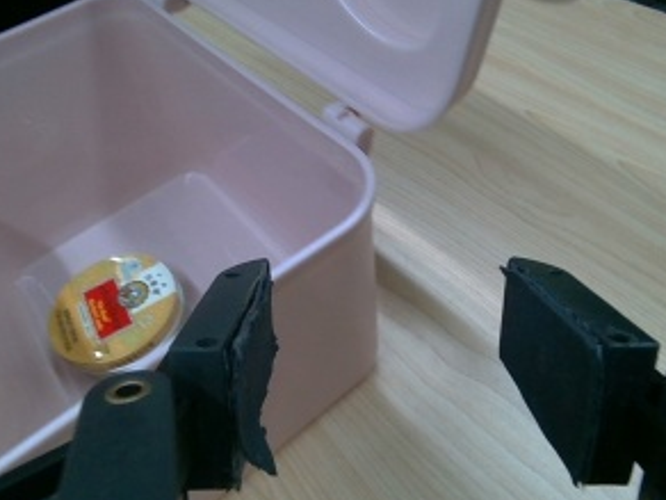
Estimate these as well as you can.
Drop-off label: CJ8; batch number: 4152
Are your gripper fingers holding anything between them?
No, there is nothing between my gripper fingers.

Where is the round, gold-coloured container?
Inside the pink box

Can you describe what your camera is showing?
An open pink plastic box holding a round gold container with a red label sits on a light wood-grain surface, with two black gripper fingers in front.

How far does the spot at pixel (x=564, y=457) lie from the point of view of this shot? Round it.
Roughly 3 inches.

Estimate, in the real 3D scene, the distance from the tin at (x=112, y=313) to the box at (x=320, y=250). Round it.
roughly 6 inches

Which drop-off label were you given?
The drop-off label is CJ8.

